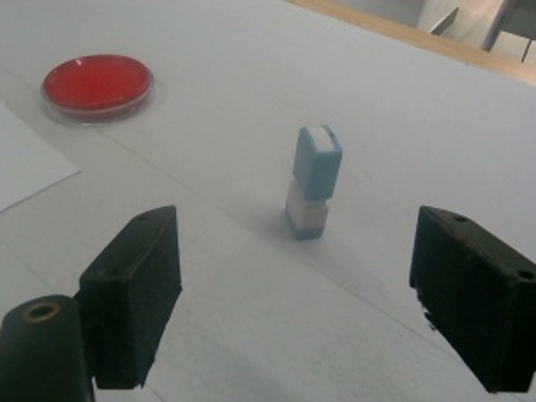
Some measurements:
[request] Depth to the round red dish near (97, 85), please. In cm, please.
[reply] 28.3
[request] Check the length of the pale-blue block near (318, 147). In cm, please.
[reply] 3.5
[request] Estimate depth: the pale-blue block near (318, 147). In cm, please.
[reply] 17.0
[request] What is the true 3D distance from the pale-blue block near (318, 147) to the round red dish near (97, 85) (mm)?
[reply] 196
